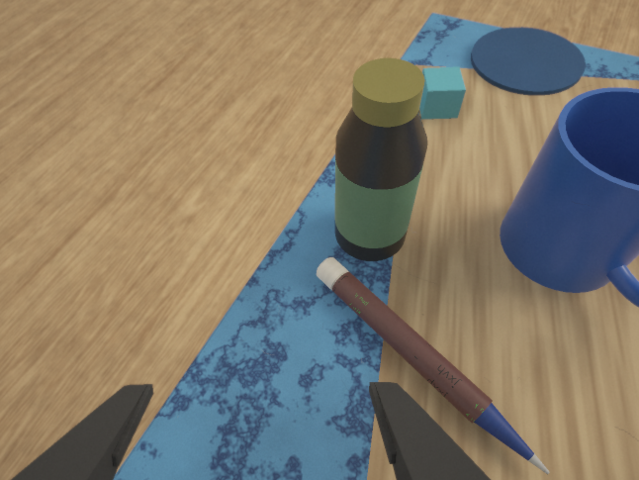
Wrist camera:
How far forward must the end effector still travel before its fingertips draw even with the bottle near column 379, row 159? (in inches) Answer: 2.7 in.
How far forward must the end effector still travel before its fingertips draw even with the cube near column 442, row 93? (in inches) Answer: 7.7 in.
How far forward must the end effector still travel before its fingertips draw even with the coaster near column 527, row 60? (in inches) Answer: 9.8 in.
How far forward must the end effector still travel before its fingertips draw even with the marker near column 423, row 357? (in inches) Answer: 2.4 in.
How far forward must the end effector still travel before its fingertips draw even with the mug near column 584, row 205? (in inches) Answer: 2.4 in.
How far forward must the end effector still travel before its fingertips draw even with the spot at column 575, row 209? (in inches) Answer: 2.6 in.
